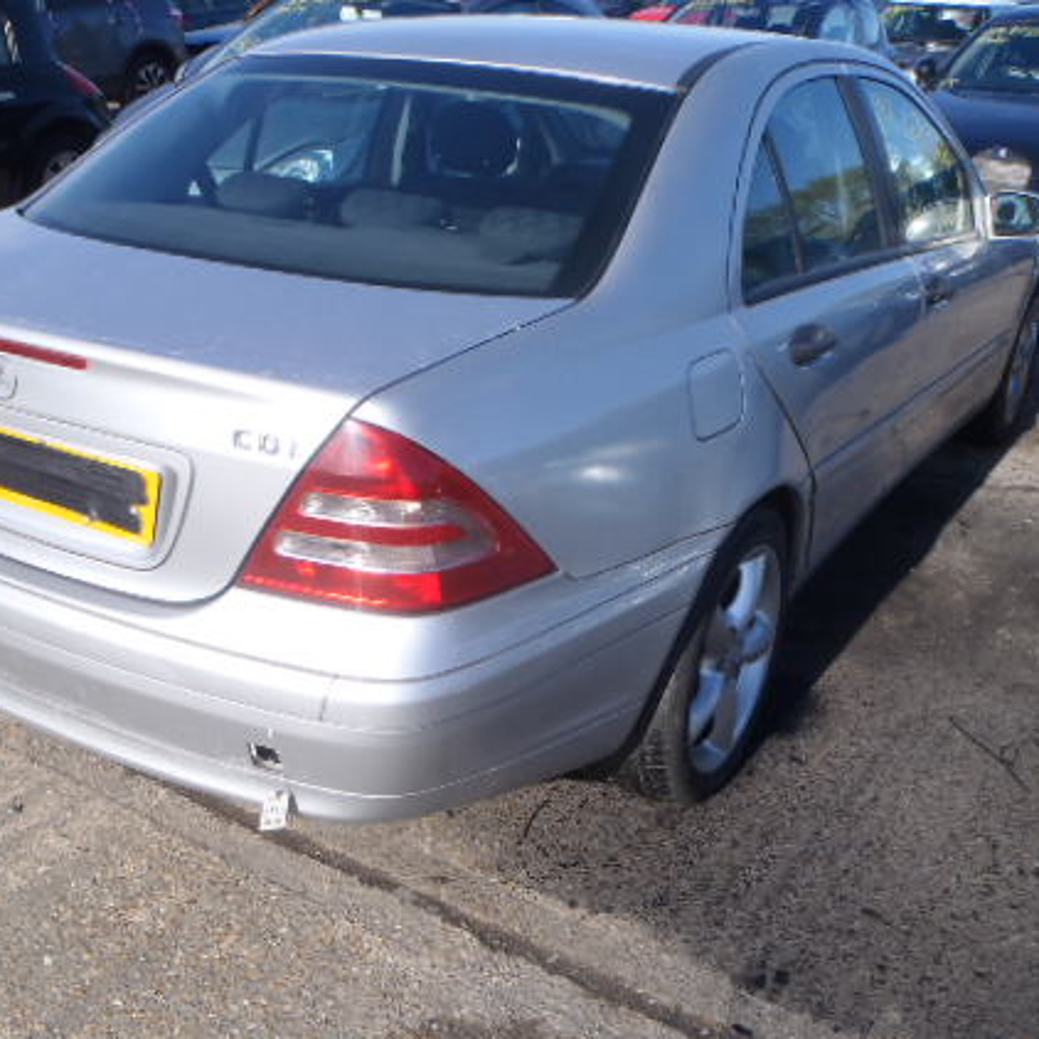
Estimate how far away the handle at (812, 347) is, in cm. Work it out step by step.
Edges: (788, 344), (836, 344)
Actual size ≈ 9.1 cm
Apparent size = 836 - 788 = 48 px
Focal length ≈ 1270 px
Distance = focal length × actual size / apparent size = 1270 × 9.1 / 48 = 240.8 cm
